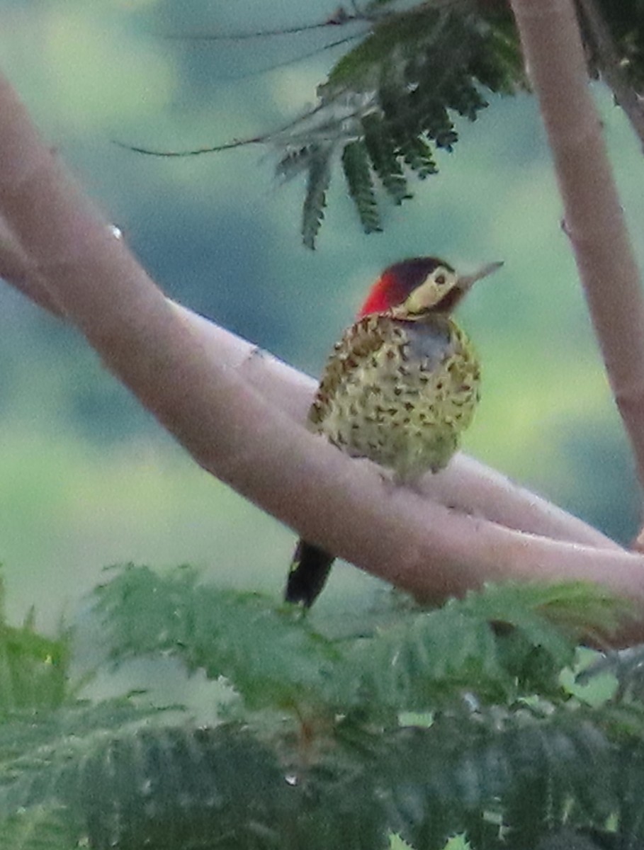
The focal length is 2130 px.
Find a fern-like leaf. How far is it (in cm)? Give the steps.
Position in the image: (216, 635)
Edges: (98, 592), (328, 674)
Size in the image = √((328 - 98)² + (674 - 592)²) = 244 px
True size ≈ 12.0 cm
Distance from the camera = focal length · true size / size in the image = 2130 · 12.0 / 244 = 104.8 cm
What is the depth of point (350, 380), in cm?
150.7
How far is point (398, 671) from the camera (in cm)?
105.5
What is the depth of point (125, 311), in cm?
107.9
